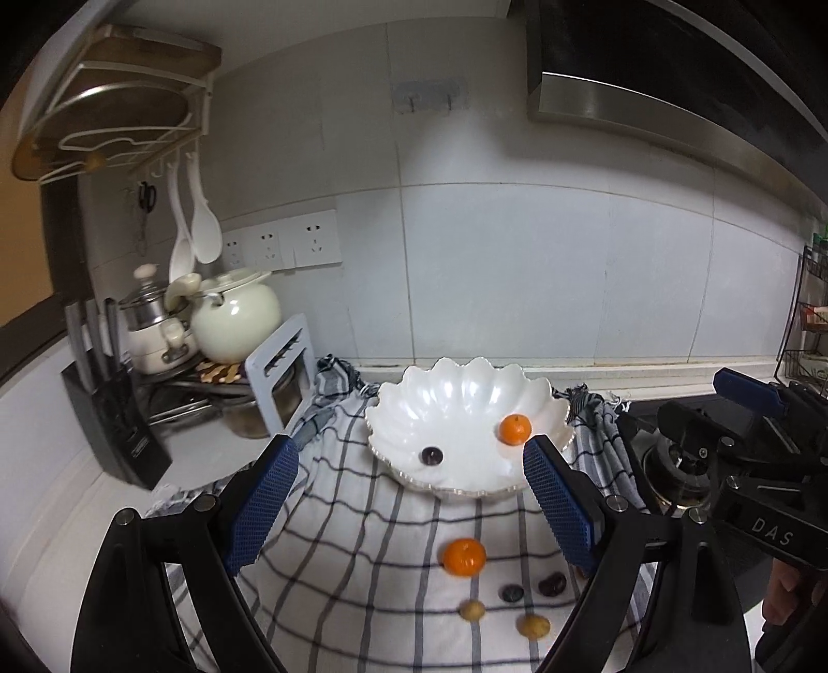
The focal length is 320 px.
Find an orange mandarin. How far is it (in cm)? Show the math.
Pixel: (515, 428)
Opposite edges: (514, 413), (514, 447)
Span in the image = 447 - 413 = 34 px
Real span ≈ 4.8 cm
Depth = focal length × real span / span in the image = 320 × 4.8 / 34 = 45.2 cm
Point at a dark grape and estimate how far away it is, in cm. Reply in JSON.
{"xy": [431, 456], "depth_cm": 40.5}
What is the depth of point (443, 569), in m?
0.279
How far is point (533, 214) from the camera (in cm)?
42.8
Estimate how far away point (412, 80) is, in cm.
35.1
